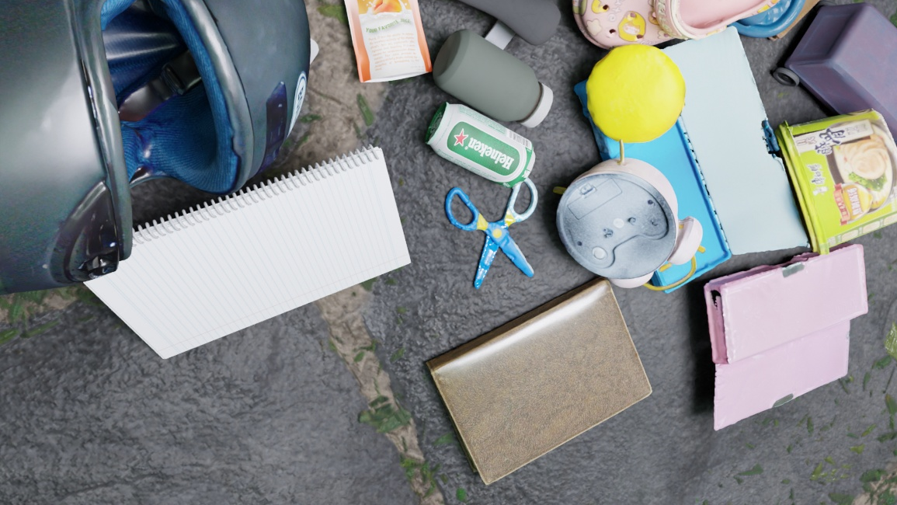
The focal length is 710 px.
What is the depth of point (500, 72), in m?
0.636
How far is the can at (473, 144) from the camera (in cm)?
68.5
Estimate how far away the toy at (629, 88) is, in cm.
67.2
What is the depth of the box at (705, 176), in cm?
74.1
